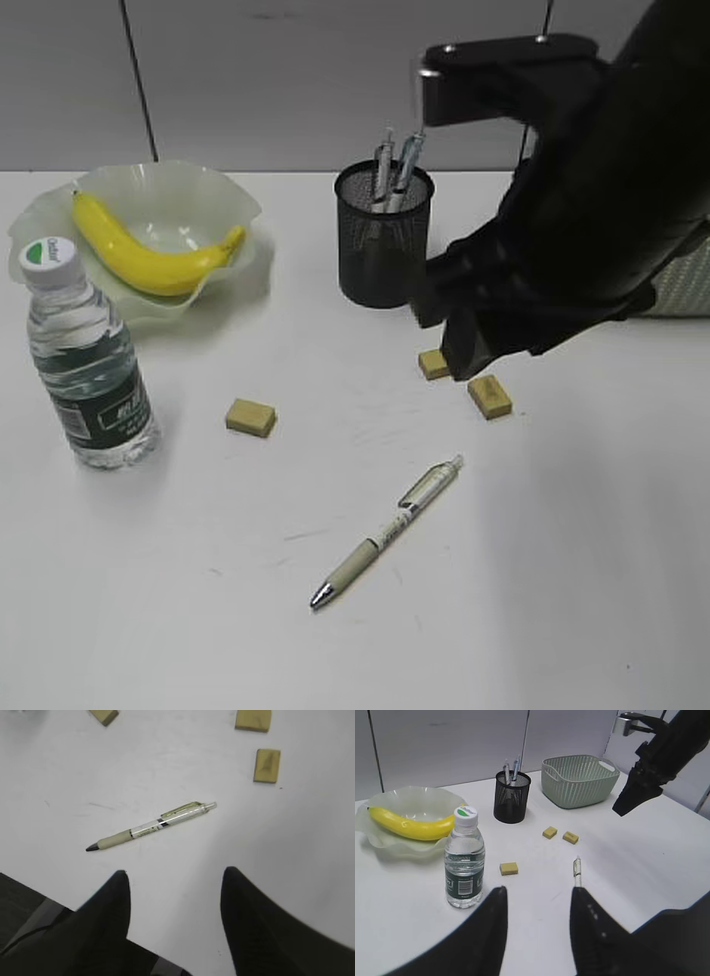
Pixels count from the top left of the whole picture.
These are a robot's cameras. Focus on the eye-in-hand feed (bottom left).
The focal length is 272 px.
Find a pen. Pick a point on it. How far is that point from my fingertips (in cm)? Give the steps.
Where the fingertips would meet: pixel (176, 889), depth ≈ 12.1 cm
Pen: pixel (151, 826), depth ≈ 28.0 cm
Ahead = object depth - fingertip depth = 28.0 - 12.1 = 15.9 cm
Right of the fingertips ≈ -2.7 cm
Down from the fingertips ≈ -3.2 cm
Distance = sqrt(ahead^2 + right^2 + down^2) = sqrt(15.9^2 + (-2.7)^2 + (-3.2)^2) = 16.4 cm
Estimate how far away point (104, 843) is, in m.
0.284
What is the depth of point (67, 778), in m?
0.287
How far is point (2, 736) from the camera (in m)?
0.288
